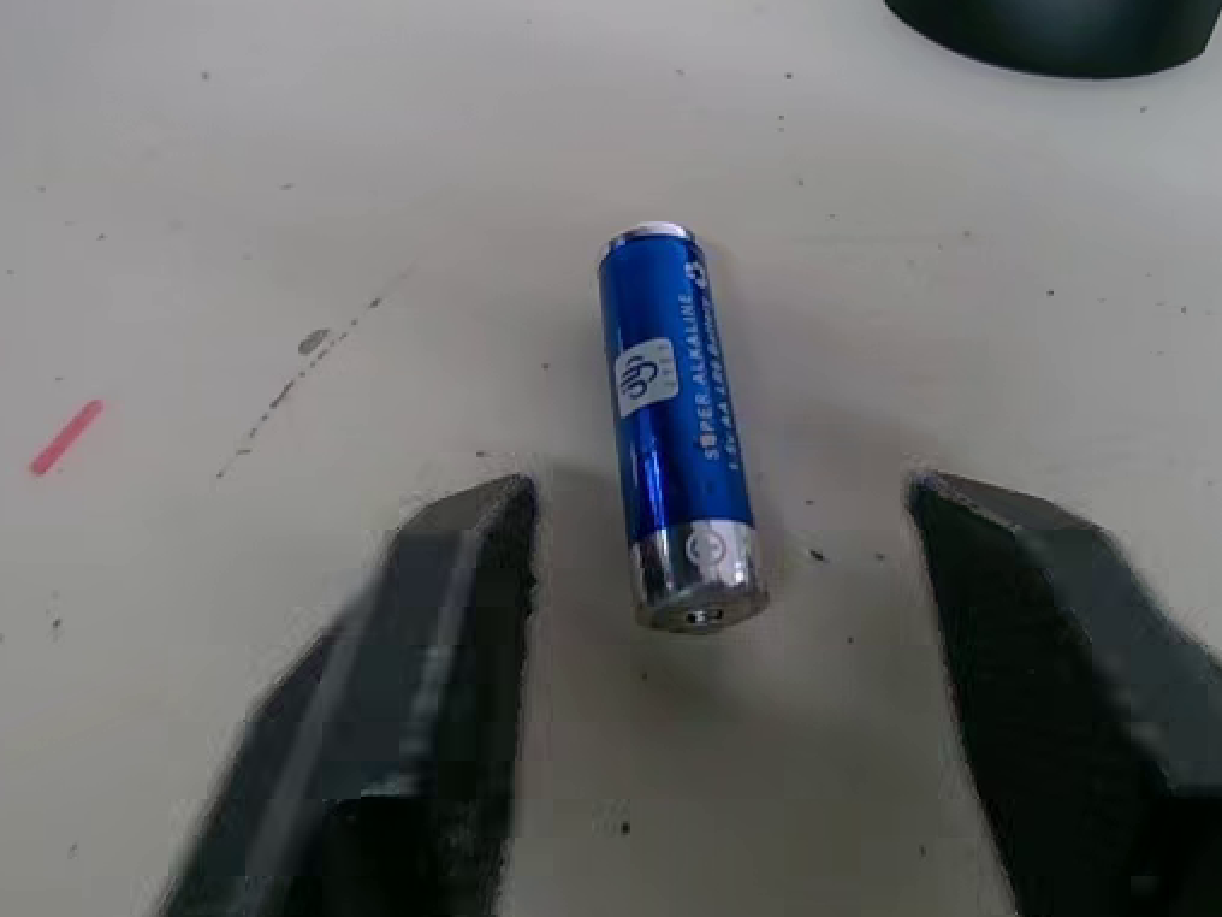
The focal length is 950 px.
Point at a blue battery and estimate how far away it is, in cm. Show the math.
Position in the image: (677, 424)
Opposite edges: (616, 438), (734, 418)
Span in pixels = sqrt((734 - 616)**2 + (438 - 418)**2) = 120 px
Physical span ~ 1.3 cm
Depth = focal length * physical span / span in pixels = 950 * 1.3 / 120 = 10.3 cm
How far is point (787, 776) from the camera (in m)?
0.090
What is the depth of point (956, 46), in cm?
14.5
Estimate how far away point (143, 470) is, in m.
0.115
